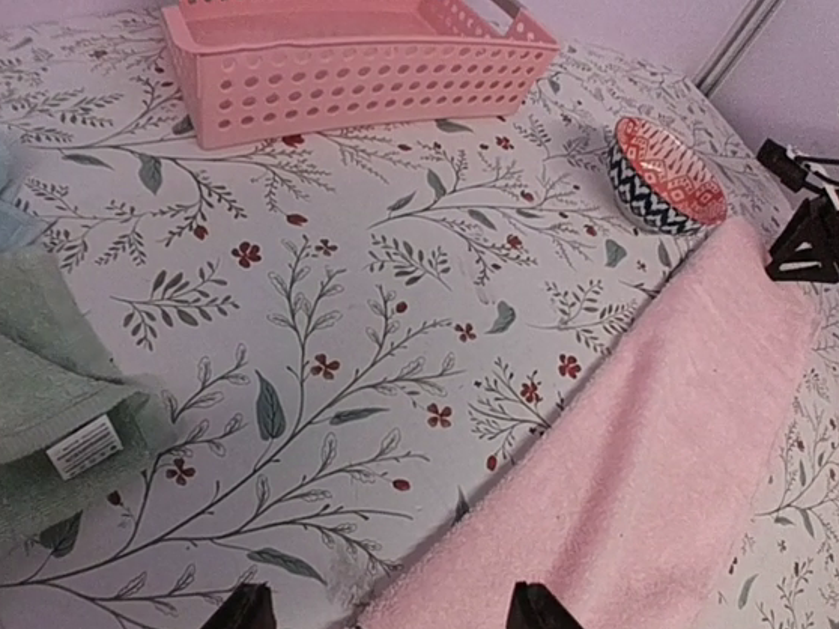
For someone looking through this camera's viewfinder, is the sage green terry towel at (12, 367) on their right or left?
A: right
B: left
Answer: B
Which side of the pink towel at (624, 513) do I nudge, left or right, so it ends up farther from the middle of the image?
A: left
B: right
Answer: A
